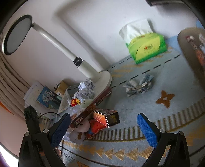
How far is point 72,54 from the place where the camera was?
259mm

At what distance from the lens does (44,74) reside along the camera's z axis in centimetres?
44.2

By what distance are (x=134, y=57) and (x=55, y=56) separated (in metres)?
0.38

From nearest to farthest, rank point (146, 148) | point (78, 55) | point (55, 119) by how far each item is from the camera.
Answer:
point (146, 148) < point (78, 55) < point (55, 119)

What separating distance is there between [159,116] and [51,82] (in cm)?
63.2

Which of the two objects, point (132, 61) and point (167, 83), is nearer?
point (167, 83)

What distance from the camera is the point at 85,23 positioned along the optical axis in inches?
8.48

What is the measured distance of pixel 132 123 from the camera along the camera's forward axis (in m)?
0.15

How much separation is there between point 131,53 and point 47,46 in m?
0.40

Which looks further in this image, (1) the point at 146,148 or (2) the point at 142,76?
(2) the point at 142,76

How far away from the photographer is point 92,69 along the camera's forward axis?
307 millimetres

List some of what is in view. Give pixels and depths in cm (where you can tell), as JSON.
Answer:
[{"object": "crumpled wrapper", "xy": [139, 86], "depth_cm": 17.5}, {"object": "dark box", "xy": [106, 119]}]

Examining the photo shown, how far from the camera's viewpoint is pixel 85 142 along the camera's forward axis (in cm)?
19.9

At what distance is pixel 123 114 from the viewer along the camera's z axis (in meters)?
0.18

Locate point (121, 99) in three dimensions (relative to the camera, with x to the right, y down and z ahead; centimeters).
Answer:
(5.1, 2.3, 21.3)

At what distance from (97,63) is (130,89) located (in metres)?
0.23

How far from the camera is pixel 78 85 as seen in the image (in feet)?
1.55

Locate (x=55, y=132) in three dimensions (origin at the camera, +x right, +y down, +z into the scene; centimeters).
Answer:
(-4.8, 4.3, 6.1)
